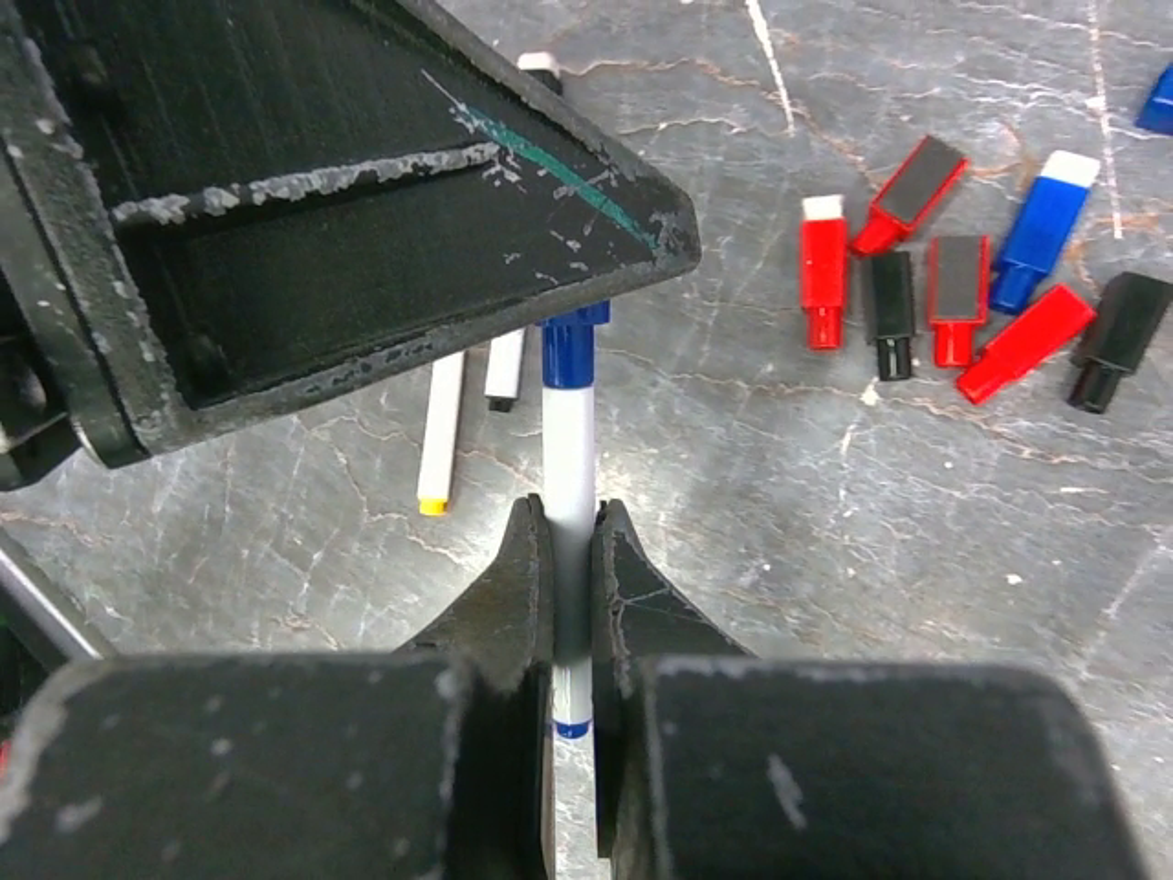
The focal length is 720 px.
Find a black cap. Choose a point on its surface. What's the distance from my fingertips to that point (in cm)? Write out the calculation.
Where the fingertips would meet: at (577, 523), depth ≈ 14.9 cm
Black cap: at (1133, 301), depth ≈ 17.0 cm
Ahead = object depth - fingertip depth = 17.0 - 14.9 = 2.1 cm
Right of the fingertips ≈ 13.3 cm
Down from the fingertips ≈ -5.1 cm
Distance = √(ahead² + right² + down²) = √(2.1² + 13.3² + (-5.1)²) = 14.4 cm
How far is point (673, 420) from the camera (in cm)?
21.6
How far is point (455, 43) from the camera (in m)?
0.089
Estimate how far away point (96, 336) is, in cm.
6.9
